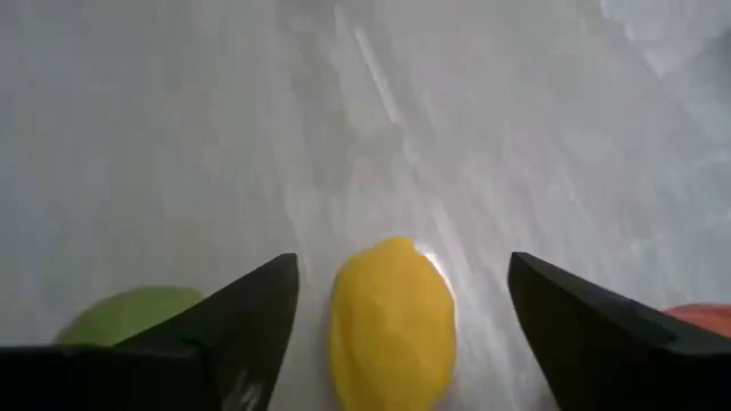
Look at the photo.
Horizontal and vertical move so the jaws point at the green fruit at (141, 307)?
0.115 metres left, then 0.045 metres down.
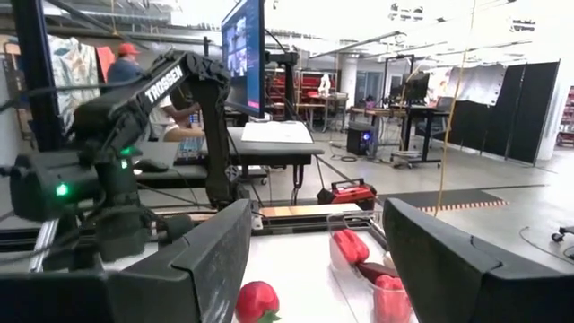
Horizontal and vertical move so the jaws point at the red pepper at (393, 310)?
0.142 metres right, then 0.298 metres down.
